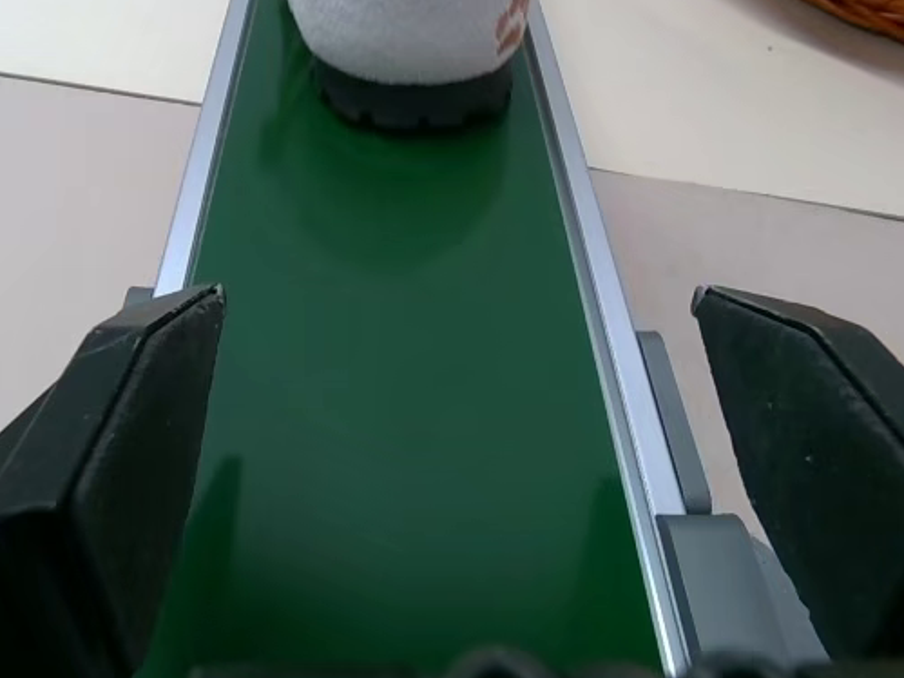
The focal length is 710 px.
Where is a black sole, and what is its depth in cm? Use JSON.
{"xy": [381, 106], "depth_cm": 16.5}
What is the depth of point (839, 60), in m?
0.32
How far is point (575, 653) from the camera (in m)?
0.10
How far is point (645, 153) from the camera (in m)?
0.27
